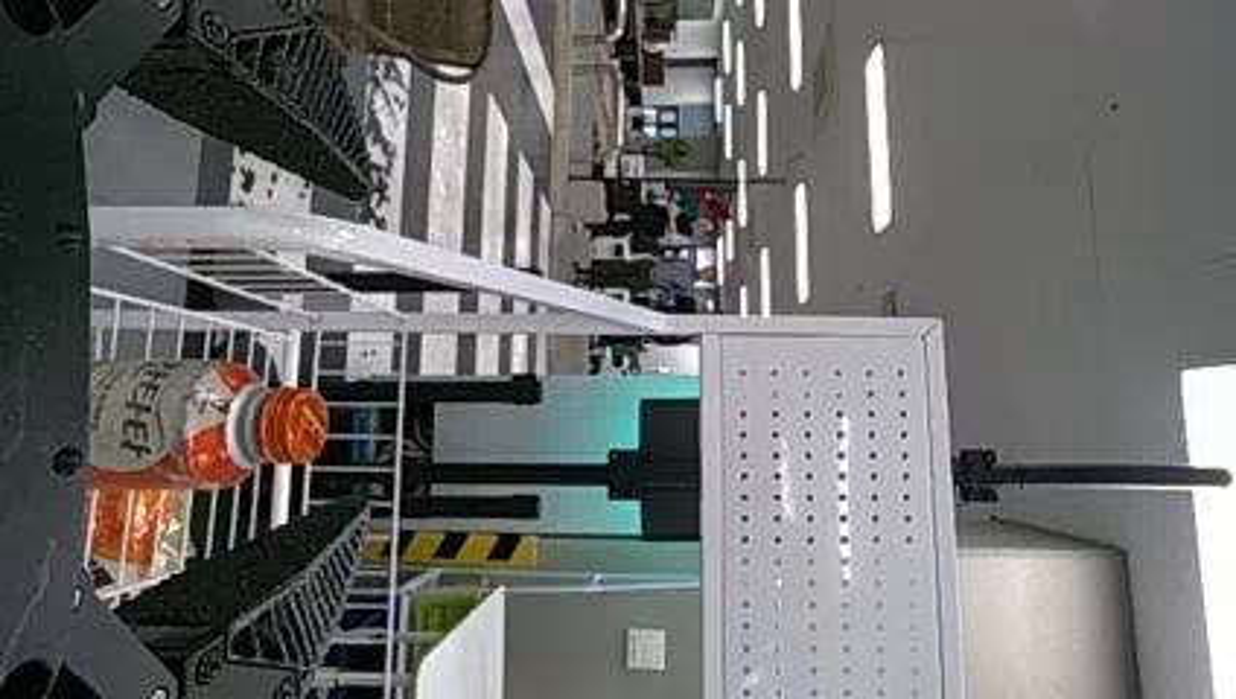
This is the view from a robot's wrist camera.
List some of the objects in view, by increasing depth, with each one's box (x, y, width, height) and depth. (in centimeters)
1. orange capped bottle: [90, 361, 236, 128]; 28.5 cm
2. white perforated metal panel: [705, 338, 254, 361]; 47.7 cm
3. orange snack package: [90, 489, 102, 91]; 47.8 cm
4. white wire basket: [90, 207, 869, 492]; 47.9 cm
5. white wall switch: [627, 629, 41, 41]; 203.9 cm

